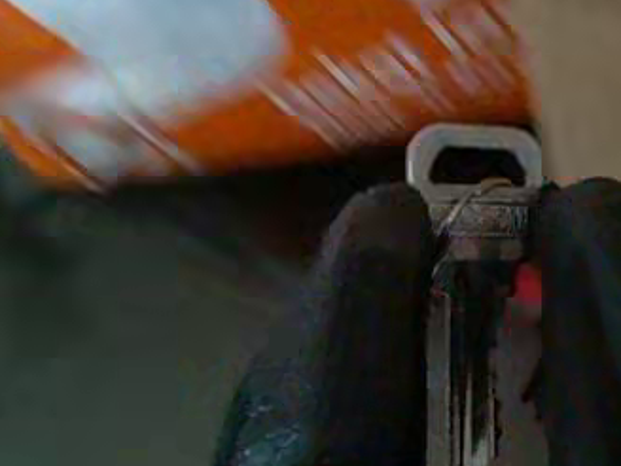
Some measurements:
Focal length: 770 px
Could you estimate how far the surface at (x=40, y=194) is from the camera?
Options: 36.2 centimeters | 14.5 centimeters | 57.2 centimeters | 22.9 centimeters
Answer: 36.2 centimeters
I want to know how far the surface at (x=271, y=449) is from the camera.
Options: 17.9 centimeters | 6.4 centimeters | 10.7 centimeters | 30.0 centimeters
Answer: 6.4 centimeters
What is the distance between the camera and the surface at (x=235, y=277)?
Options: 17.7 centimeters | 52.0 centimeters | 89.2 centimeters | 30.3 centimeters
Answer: 30.3 centimeters
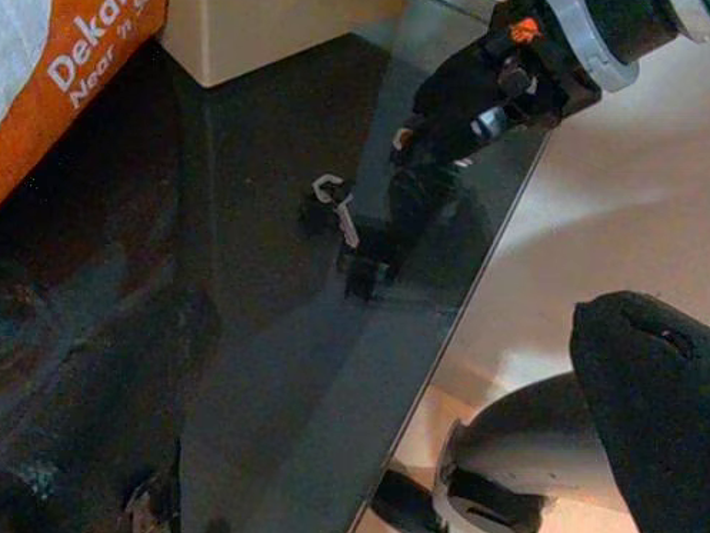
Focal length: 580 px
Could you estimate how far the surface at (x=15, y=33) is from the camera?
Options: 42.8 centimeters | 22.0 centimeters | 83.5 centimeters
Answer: 22.0 centimeters
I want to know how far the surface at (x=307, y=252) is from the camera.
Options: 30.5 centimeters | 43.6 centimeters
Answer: 30.5 centimeters
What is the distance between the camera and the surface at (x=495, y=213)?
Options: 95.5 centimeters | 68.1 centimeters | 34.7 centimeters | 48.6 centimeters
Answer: 34.7 centimeters
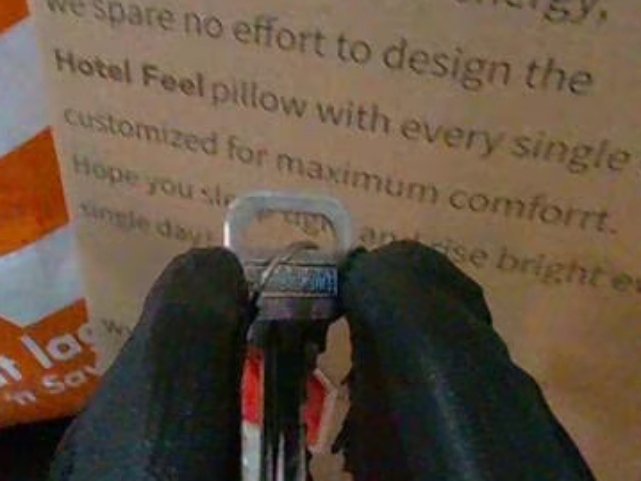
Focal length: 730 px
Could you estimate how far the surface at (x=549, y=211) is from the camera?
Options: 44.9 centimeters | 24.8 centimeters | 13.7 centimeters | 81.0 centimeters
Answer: 13.7 centimeters
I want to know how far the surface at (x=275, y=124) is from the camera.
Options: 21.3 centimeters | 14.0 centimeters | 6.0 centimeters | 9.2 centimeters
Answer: 14.0 centimeters
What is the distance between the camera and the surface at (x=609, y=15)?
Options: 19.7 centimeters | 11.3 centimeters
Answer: 11.3 centimeters
